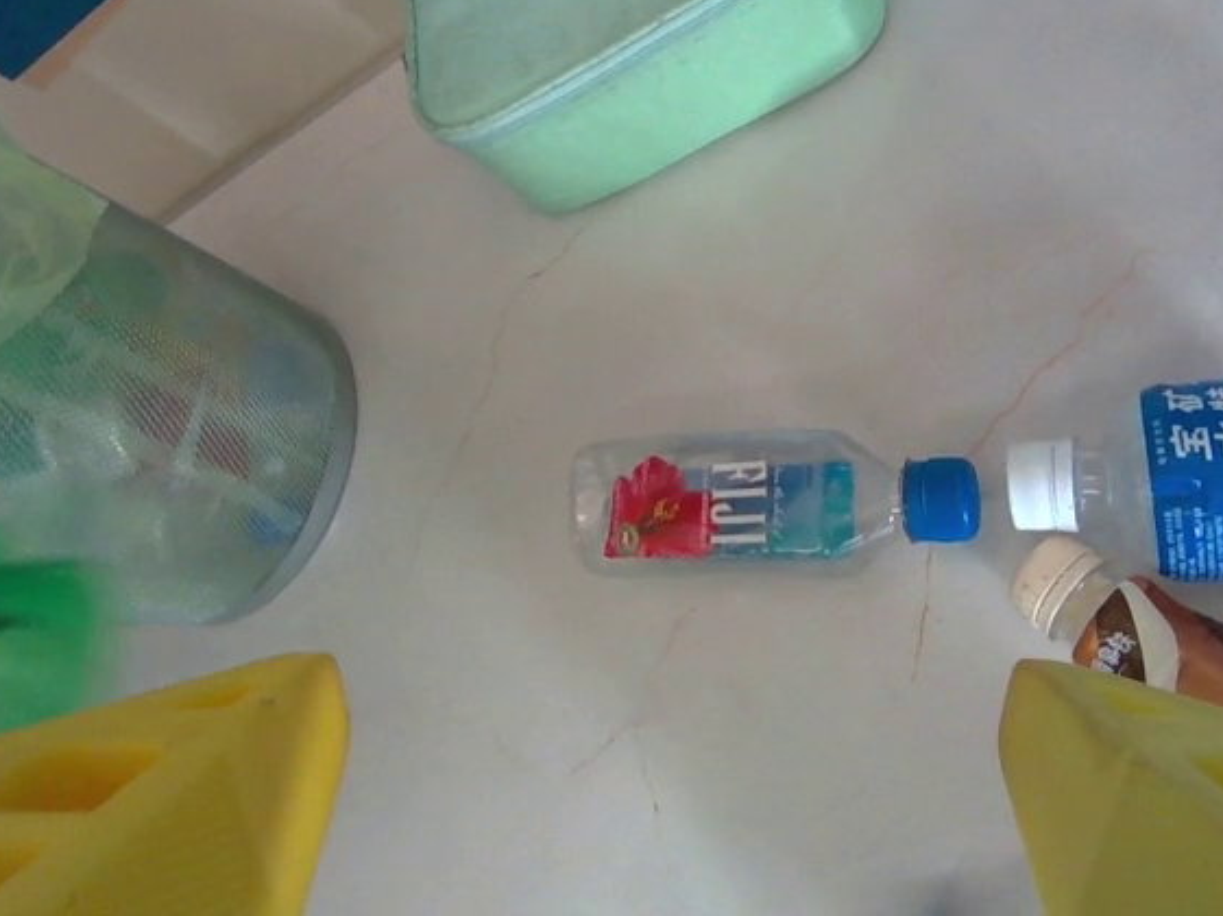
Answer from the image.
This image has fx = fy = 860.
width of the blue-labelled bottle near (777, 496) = 0.050 meters
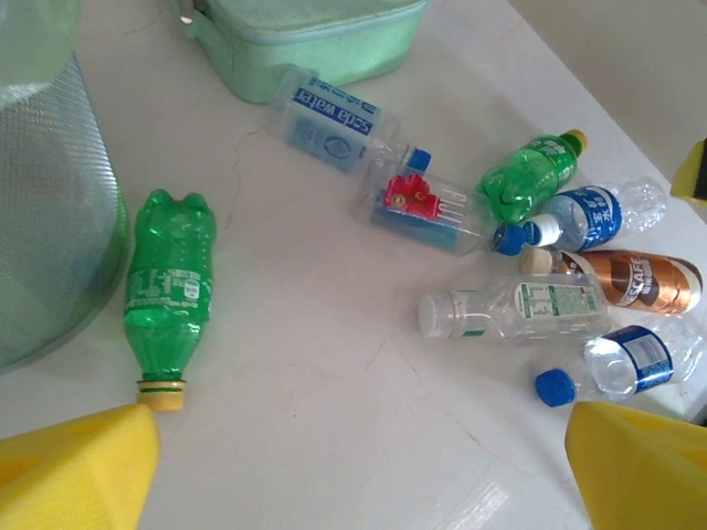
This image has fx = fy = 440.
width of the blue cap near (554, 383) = 0.031 meters
